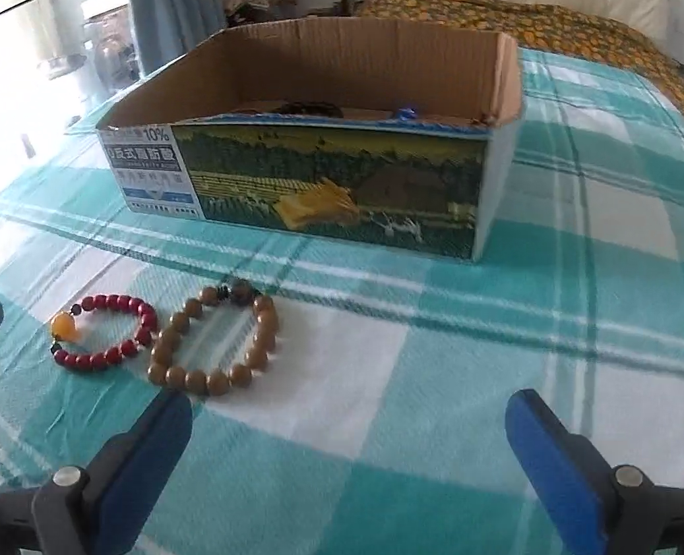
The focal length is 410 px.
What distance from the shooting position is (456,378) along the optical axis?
0.595 feet

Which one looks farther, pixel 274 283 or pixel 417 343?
pixel 274 283

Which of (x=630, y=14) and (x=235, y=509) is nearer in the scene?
(x=235, y=509)

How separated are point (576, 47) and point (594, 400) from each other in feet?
6.495

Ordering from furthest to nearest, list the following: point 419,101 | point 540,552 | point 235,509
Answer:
1. point 419,101
2. point 235,509
3. point 540,552

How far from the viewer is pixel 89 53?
2.054 metres

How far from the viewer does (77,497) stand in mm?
58

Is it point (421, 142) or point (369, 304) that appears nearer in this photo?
point (421, 142)

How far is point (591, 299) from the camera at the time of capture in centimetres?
20.2

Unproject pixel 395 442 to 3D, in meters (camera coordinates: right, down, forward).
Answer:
(0.023, 0.071, 0.163)

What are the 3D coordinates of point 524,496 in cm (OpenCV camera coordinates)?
(7.5, 9.1, 13.8)

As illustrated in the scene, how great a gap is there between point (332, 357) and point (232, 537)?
98 mm

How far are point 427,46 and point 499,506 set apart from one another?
350mm

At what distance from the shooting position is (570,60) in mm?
521

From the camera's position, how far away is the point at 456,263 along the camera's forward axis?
231 millimetres

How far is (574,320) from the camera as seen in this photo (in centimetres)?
19.5

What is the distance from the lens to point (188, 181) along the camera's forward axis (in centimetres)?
25.5

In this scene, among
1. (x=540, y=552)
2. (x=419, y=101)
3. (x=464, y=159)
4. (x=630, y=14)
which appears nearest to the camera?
(x=540, y=552)

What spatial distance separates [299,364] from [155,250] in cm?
14.5

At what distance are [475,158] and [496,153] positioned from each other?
0.50 inches

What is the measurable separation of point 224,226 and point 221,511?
0.623 feet

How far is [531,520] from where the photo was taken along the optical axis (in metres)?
0.130

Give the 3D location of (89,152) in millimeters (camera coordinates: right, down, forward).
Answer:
(-307, -151, 406)
